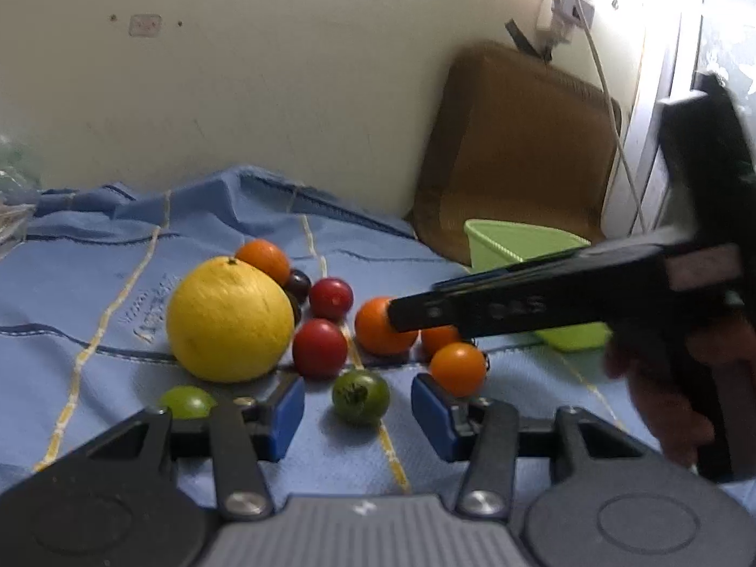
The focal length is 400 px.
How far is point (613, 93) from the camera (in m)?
0.533
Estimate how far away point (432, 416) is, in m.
0.121
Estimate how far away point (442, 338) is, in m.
0.233
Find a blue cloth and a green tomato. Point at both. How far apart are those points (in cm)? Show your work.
Blue cloth: pixel (29, 322), depth ≈ 18.7 cm
Green tomato: pixel (361, 395), depth ≈ 17.7 cm
Offset in the image plane ≈ 21.1 cm
Depth offset = 18.7 - 17.7 = 1.0 cm
Total distance = √(offset in the image plane² + depth offset²) = √(21.1² + 1.0²) = 21.1 cm
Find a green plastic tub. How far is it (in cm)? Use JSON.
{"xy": [532, 241], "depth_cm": 41.6}
